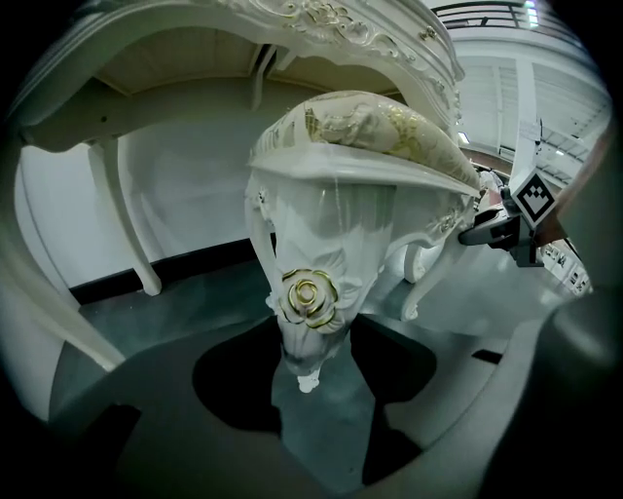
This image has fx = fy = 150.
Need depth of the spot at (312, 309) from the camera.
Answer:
6.1 cm
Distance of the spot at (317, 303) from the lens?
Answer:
6.1 cm
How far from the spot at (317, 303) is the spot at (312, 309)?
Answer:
0.4 cm
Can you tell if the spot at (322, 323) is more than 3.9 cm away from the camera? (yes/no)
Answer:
yes
